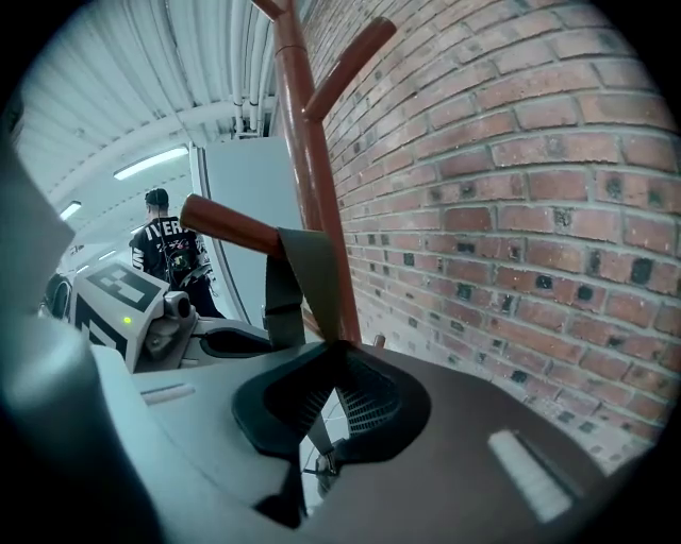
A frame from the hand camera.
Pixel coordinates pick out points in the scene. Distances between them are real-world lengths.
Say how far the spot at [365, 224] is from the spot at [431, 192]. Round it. about 12 inches
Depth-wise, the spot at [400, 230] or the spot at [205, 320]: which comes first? the spot at [205, 320]
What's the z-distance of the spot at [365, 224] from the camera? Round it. about 24 inches
